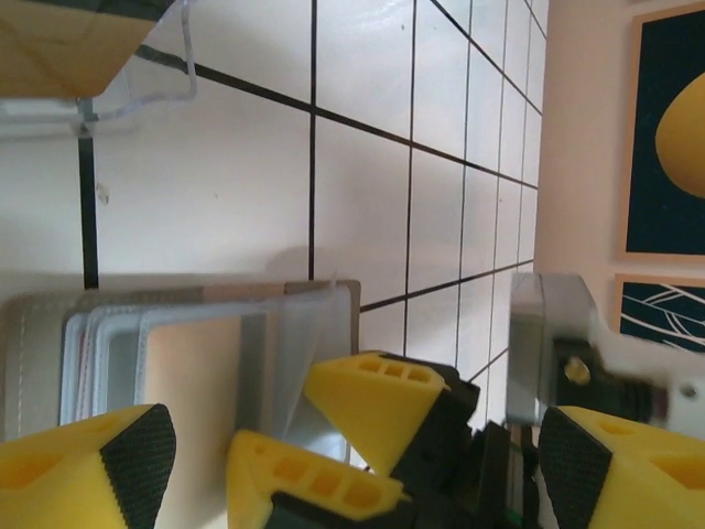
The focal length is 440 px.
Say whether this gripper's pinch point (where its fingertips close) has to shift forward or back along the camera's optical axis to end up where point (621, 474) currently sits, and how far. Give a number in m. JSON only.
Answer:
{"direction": "back", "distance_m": 0.027}

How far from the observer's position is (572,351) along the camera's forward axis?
112 millimetres

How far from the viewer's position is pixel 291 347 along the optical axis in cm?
18.1

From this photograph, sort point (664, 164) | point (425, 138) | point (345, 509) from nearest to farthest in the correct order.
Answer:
point (345, 509) → point (425, 138) → point (664, 164)

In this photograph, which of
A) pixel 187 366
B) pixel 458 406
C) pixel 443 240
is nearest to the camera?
pixel 187 366

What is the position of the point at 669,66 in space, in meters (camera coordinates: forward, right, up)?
(0.567, 0.419, 0.263)

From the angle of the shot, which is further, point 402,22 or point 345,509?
point 402,22

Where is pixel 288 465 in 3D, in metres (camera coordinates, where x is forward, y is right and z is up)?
(0.137, -0.020, -0.063)

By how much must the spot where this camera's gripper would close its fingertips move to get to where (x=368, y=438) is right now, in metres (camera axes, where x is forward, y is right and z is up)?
(0.100, 0.007, -0.042)

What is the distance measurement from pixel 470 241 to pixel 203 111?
0.289 meters

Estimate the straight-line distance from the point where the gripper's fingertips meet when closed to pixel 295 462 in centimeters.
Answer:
5.5

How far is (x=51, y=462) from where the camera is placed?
2.76 inches

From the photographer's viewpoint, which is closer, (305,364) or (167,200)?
(167,200)

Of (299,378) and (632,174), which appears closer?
(299,378)

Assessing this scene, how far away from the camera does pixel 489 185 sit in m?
0.424

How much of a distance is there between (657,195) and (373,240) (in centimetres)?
52.5

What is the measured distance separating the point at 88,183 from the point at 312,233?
10.1 cm

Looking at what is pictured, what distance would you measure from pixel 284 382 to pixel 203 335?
0.049m

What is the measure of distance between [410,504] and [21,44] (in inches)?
5.63

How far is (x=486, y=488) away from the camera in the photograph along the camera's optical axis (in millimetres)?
134

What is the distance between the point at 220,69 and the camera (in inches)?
6.11

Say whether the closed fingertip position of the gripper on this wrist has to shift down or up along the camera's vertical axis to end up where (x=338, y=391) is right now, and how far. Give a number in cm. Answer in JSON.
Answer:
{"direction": "down", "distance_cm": 2.2}

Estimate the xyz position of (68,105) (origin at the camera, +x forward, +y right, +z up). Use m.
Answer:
(0.114, -0.074, 0.043)

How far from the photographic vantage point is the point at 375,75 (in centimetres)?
24.0

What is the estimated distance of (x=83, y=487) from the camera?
65 mm

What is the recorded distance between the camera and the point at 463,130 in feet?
1.162
